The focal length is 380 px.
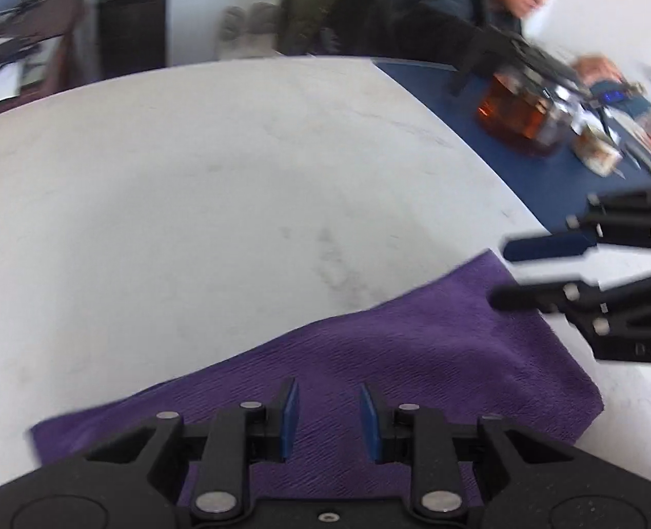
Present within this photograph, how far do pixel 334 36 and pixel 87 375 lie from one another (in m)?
1.34

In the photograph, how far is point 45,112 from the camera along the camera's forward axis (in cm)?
34.8

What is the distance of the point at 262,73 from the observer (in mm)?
457

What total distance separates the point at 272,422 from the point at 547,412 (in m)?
0.20

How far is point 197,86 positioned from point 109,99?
0.11m

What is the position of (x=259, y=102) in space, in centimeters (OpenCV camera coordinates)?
(-7.3, -18.3, 40.2)

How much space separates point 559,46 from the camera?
2.28 m

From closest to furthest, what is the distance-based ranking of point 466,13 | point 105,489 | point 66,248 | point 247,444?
point 105,489 < point 247,444 < point 66,248 < point 466,13

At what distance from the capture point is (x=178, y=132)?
343mm

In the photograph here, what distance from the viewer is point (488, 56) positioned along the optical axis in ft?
1.44

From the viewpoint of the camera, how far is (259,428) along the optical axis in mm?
97

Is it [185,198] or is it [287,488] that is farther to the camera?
[185,198]

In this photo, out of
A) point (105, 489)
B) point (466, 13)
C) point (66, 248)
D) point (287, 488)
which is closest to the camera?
point (105, 489)

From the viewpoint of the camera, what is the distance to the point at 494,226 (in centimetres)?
34.1

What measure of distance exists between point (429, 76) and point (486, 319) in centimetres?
47.7

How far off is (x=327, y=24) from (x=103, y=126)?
1.08 metres

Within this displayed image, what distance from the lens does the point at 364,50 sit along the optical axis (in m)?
0.97

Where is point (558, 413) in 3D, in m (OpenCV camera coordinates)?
(0.156, 0.096, 0.208)

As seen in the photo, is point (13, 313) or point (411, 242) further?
point (411, 242)

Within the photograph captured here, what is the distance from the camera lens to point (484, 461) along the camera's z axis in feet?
0.27

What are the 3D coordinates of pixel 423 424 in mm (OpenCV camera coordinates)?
(25, 40, 89)

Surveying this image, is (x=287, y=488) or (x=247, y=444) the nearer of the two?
(x=247, y=444)

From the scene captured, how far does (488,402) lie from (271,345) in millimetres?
137
